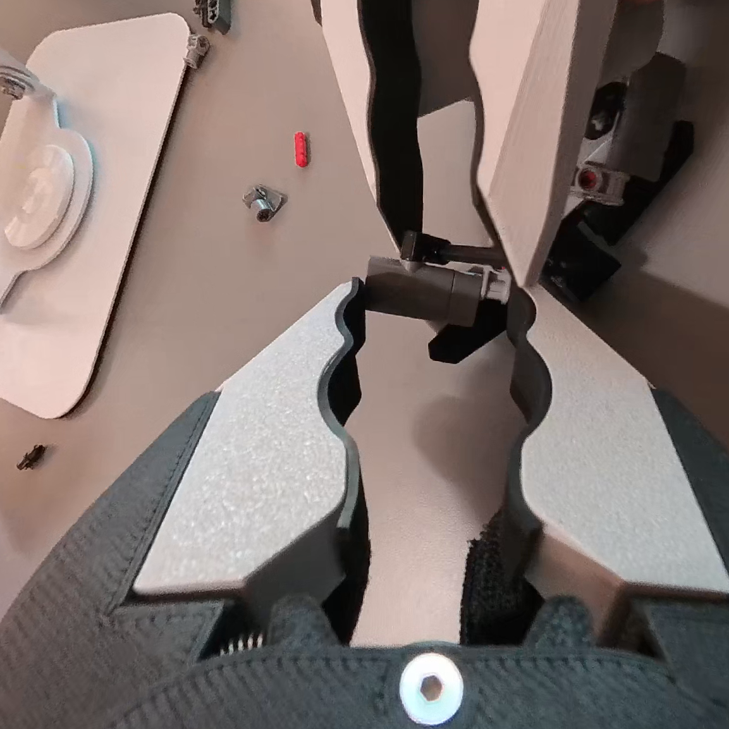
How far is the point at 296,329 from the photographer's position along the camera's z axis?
11.3cm

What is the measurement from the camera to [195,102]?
27.0 cm

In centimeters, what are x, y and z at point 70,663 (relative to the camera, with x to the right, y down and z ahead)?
(-3.1, 3.2, 6.2)

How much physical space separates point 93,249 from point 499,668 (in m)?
0.299

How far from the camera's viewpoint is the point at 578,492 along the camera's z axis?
0.232 feet

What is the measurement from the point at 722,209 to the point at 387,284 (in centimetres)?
9.9

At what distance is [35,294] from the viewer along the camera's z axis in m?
0.314

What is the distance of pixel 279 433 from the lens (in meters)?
0.087

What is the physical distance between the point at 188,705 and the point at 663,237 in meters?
0.153

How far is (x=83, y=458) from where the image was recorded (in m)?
0.273

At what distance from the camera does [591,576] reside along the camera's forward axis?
0.062 meters

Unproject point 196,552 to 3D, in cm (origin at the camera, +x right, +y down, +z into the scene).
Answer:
(-2.1, 2.4, 7.1)

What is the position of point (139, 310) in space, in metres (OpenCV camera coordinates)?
(-0.107, -0.028, 0.268)

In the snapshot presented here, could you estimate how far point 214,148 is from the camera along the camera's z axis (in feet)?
0.841

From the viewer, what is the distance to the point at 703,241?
0.435 feet
